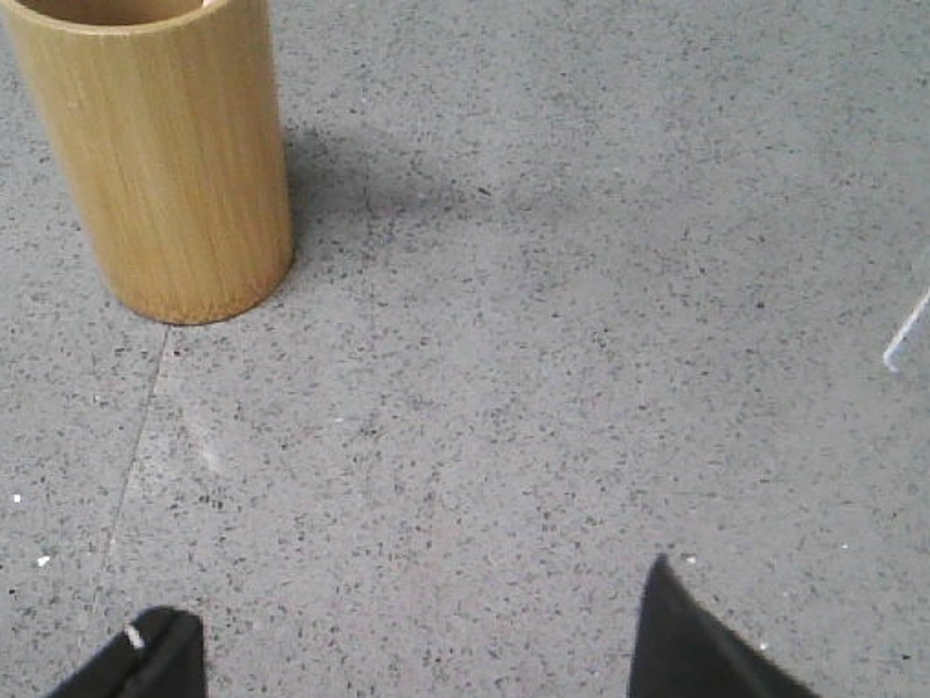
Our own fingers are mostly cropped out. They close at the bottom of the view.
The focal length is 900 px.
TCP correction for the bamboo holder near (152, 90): 7.6 centimetres to the left / 6.7 centimetres up
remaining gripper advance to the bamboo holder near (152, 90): 18.4 centimetres
